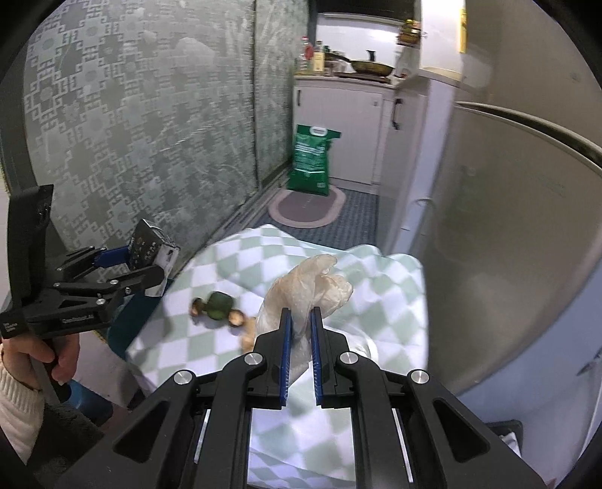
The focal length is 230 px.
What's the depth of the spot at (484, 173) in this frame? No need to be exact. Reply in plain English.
Seen from the camera, the spot at (484, 173) lies at a depth of 9 in.

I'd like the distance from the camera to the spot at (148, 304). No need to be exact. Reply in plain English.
Looking through the camera, the spot at (148, 304) is about 18 in away.

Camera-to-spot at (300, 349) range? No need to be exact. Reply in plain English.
Looking through the camera, the spot at (300, 349) is about 5 in away.

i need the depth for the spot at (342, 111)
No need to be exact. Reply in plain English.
The spot at (342, 111) sits 45 in from the camera.

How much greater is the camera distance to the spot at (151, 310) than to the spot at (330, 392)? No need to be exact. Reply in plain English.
The depth offset of the spot at (151, 310) relative to the spot at (330, 392) is 16 in.

